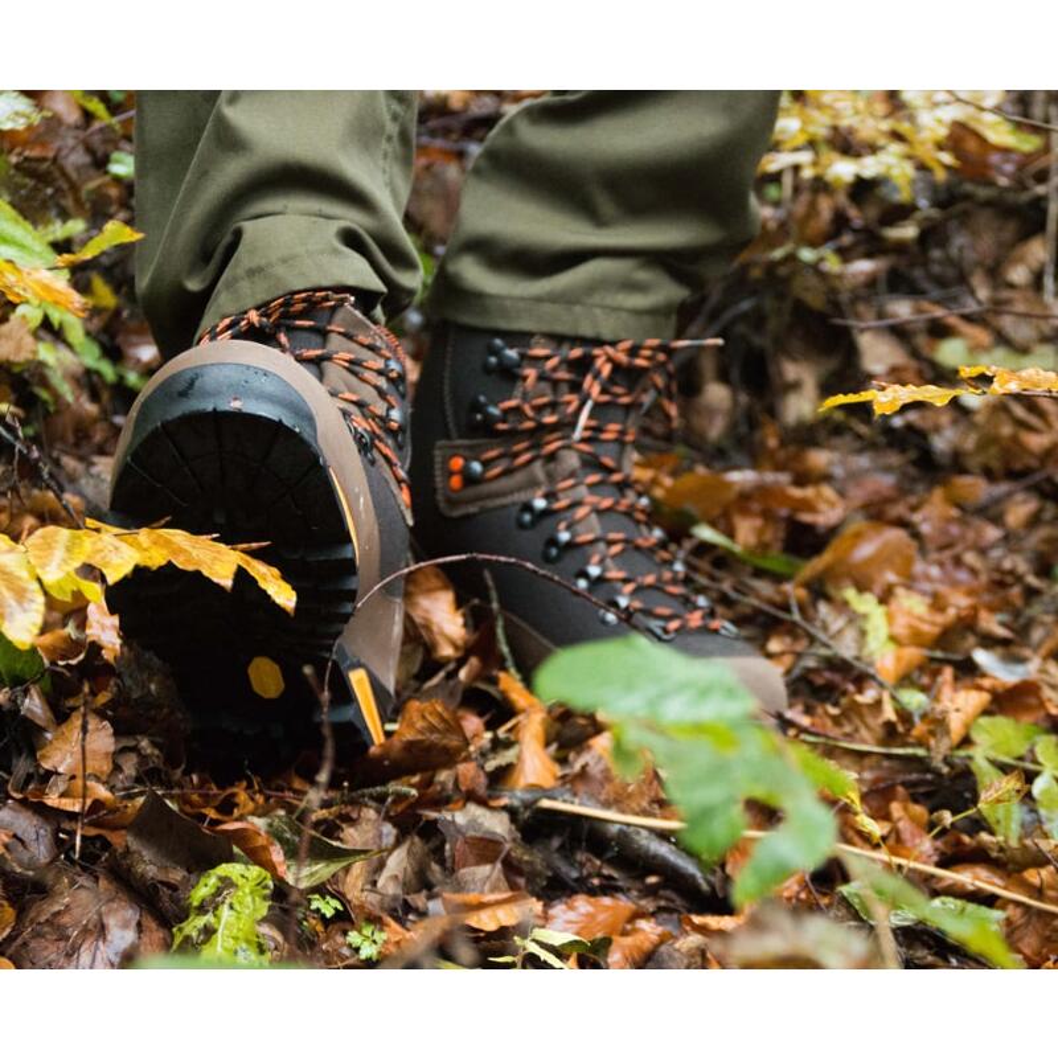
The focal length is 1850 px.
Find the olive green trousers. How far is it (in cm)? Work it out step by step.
Position in the image: (517, 224)
Endpoints: (136, 208), (750, 203)
Size in pixels = sqrt((750 - 136)^2 + (208 - 203)^2) = 614 px
Actual size ≈ 31.6 cm
Depth = focal length * actual size / size in pixels = 1850 * 31.6 / 614 = 95.2 cm
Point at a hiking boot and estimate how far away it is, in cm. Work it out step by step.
Position in the image: (287, 489)
Endpoints: (267, 720), (279, 299)
Size in pixels = sqrt((279 - 267)^2 + (720 - 299)^2) = 421 px
Actual size ≈ 16.7 cm
Depth = focal length * actual size / size in pixels = 1850 * 16.7 / 421 = 73.4 cm
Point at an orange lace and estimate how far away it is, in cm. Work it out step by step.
Position in the image: (585, 434)
Endpoints: (545, 347), (664, 638)
Size in pixels = sqrt((664 - 545)^2 + (638 - 347)^2) = 314 px
Actual size ≈ 16.4 cm
Depth = focal length * actual size / size in pixels = 1850 * 16.4 / 314 = 96.6 cm
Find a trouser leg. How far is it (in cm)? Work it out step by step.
Position in the image: (603, 210)
Endpoints: (431, 300), (773, 123)
Size in pixels = sqrt((773 - 431)^2 + (300 - 123)^2) = 385 px
Actual size ≈ 20.1 cm
Depth = focal length * actual size / size in pixels = 1850 * 20.1 / 385 = 96.6 cm
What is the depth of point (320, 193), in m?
0.842
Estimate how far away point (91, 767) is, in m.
0.728
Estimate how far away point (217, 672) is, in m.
0.757
